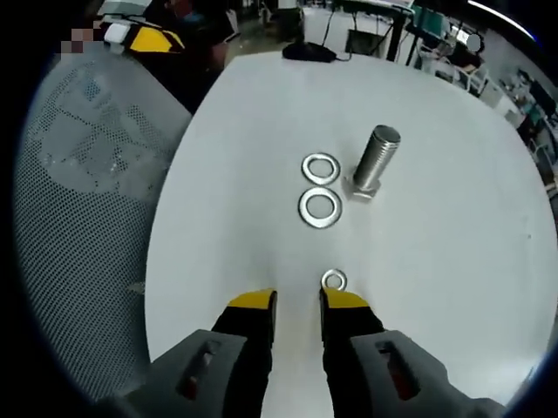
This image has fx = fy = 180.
### Tell me the distance from the viewpoint to the small washer at [332, 279]. Measure in mm. No need to be exact. Reply in plain English.
Its depth is about 126 mm.

### Are the camera and the surface at [358, 185] separated by more than 67 mm? True or false?
True

